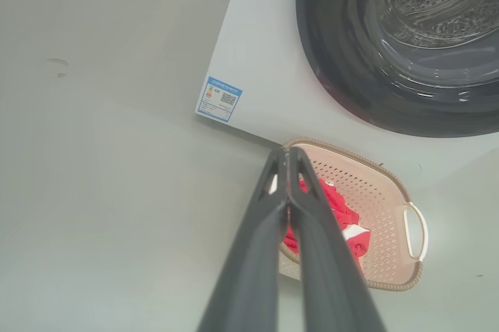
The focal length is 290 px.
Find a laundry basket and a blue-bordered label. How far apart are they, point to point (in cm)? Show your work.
Laundry basket: at (371, 189), depth ≈ 64.3 cm
Blue-bordered label: at (221, 94), depth ≈ 57.8 cm
Gap in the image plane ≈ 38.3 cm
Depth gap = 64.3 − 57.8 = 6.5 cm
Distance = √(gap in the image plane² + depth gap²) = √(38.3² + 6.5²) = 38.8 cm
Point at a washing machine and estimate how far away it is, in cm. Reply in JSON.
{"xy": [426, 26], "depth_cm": 44.9}
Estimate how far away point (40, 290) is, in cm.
38.0
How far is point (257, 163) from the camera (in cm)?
66.4
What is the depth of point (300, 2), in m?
0.388
